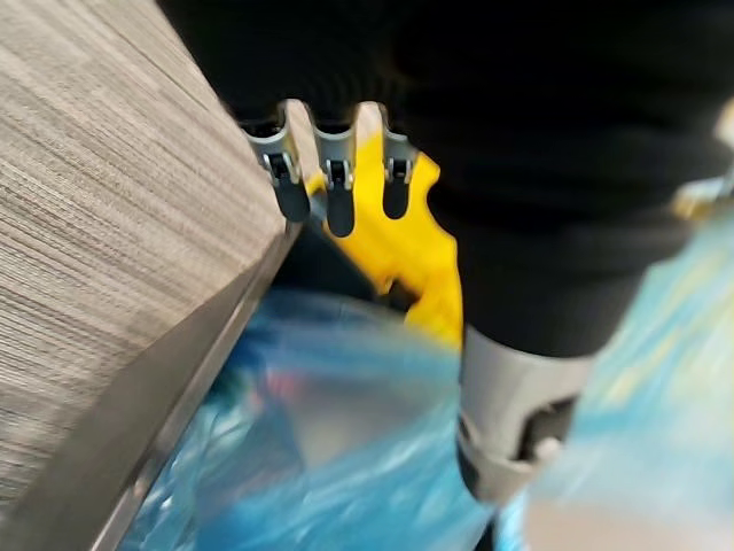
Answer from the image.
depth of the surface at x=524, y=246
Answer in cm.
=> 5 cm
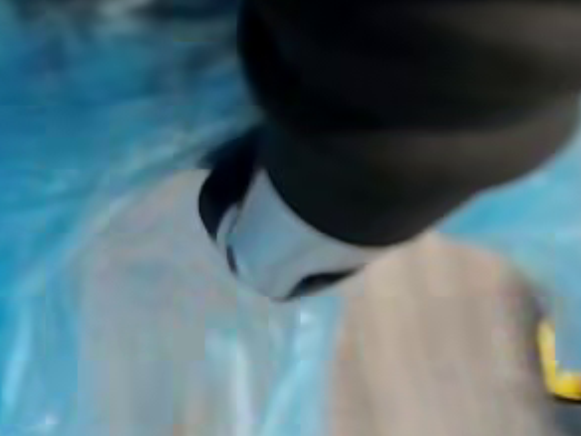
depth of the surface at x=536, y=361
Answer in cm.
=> 109 cm
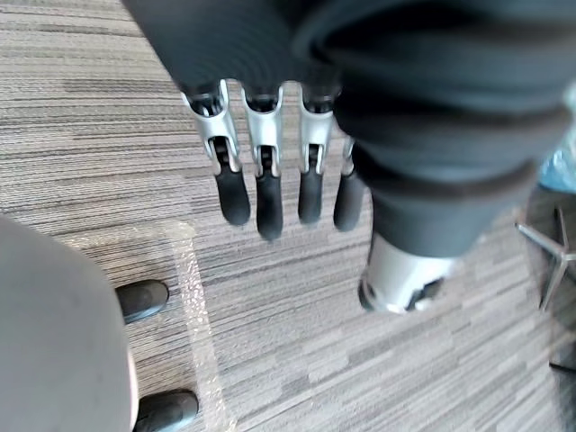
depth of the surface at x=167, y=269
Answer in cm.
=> 54 cm
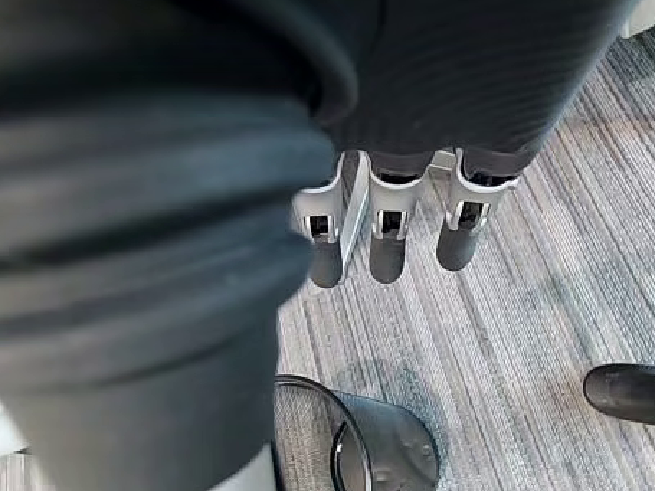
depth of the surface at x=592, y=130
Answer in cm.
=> 58 cm
